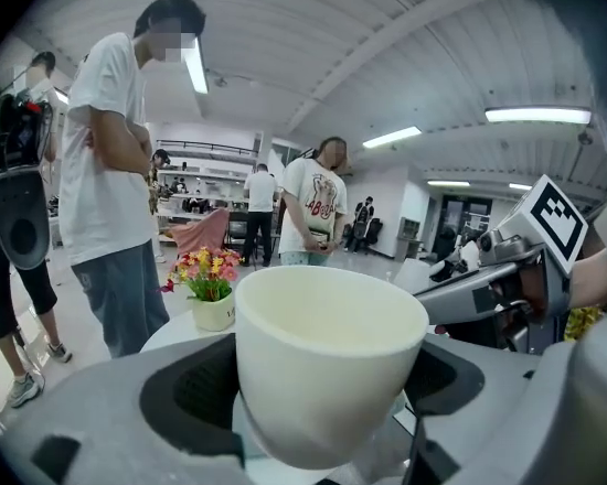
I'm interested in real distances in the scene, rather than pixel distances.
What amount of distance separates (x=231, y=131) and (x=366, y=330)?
4.769m

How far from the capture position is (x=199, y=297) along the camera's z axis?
35.0 cm

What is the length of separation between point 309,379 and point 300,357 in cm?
1.2

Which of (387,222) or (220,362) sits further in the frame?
(387,222)

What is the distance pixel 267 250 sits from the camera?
2.603 m

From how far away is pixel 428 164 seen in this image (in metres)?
3.565

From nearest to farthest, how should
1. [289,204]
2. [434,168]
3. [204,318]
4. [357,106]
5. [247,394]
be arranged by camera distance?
[247,394] < [204,318] < [289,204] < [357,106] < [434,168]

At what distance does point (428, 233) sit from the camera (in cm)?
492.3

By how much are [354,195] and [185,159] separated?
16.155 feet

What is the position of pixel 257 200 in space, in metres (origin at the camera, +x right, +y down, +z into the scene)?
(-0.661, -0.613, 2.365)

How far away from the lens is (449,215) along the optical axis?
465.1cm

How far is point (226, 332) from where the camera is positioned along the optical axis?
14.13 inches

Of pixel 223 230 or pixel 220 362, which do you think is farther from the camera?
pixel 223 230

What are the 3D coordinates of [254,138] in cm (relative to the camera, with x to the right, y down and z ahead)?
(-124.2, -257.8, 376.5)

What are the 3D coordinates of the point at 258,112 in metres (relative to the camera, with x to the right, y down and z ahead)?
(-0.965, -2.683, 2.986)

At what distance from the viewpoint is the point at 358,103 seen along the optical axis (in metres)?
2.185

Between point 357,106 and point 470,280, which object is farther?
point 357,106

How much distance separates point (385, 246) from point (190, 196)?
496.7cm

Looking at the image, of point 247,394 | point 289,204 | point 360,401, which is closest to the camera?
point 360,401

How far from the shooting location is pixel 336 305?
0.389ft

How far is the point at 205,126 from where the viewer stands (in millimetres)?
3310

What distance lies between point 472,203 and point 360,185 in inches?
157.74

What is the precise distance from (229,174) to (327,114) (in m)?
2.242
